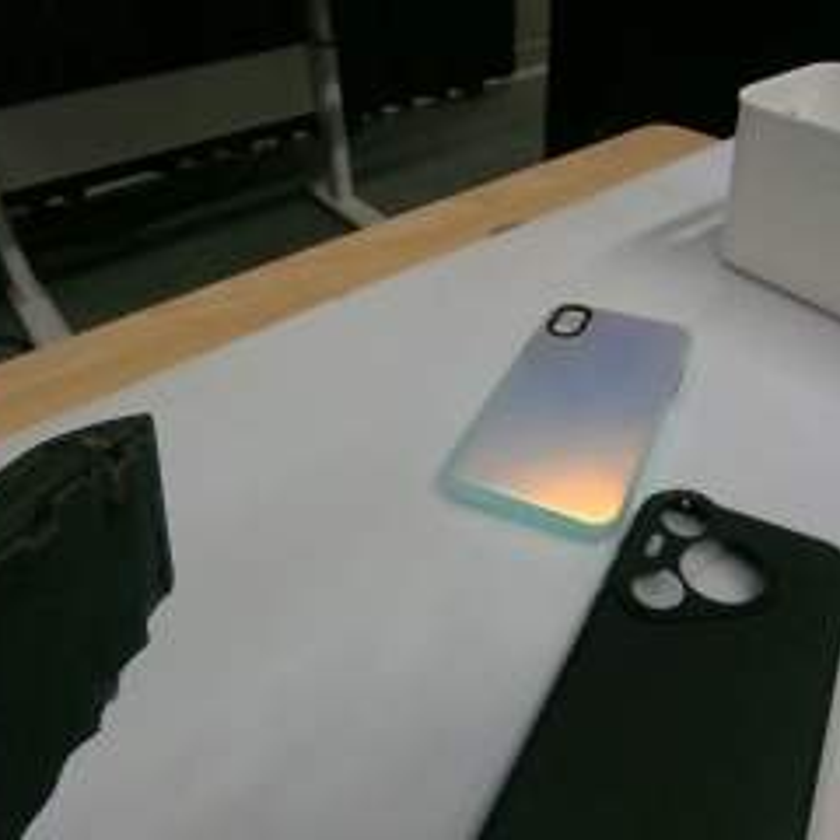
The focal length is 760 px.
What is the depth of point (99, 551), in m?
0.074
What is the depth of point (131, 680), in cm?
24.2
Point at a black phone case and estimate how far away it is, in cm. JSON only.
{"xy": [673, 750], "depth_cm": 21.3}
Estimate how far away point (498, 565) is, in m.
0.277
